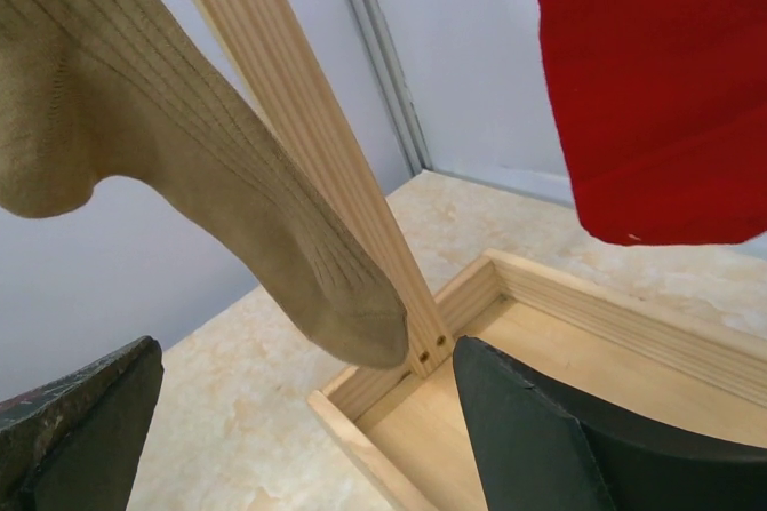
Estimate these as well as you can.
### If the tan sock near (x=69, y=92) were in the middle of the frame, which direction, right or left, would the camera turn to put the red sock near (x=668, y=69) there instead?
Right.

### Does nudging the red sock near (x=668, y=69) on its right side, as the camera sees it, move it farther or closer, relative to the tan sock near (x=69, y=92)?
Closer.

